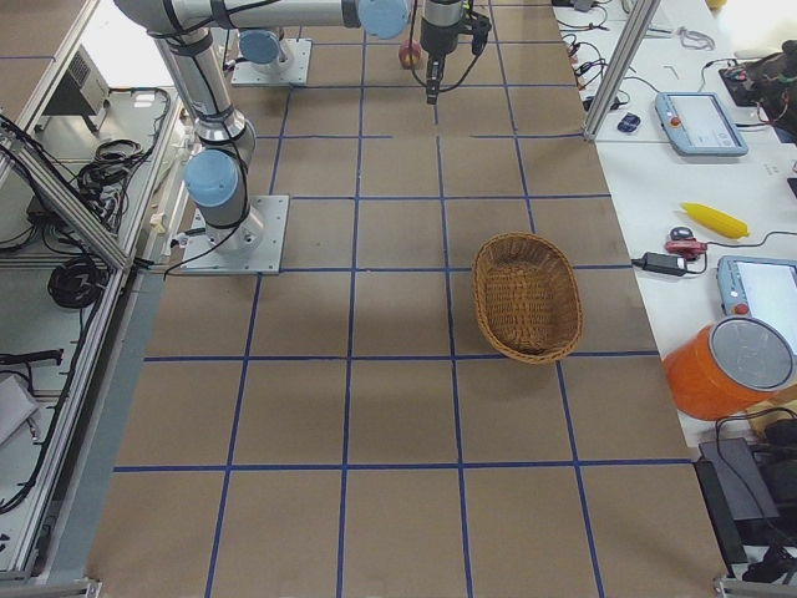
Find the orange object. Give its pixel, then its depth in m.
(730, 366), 0.911 m
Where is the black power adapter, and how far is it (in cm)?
(651, 259), 126.1 cm
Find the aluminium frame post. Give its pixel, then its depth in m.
(638, 29), 1.100 m
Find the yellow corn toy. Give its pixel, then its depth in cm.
(710, 219), 130.8 cm
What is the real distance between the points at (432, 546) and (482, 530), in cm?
10.2
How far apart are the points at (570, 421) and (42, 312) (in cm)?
203.3
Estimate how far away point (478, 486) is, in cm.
92.8
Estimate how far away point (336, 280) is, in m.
1.17
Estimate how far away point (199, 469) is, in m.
0.95
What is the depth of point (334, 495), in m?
0.92
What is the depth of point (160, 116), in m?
2.44
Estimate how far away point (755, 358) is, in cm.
91.4
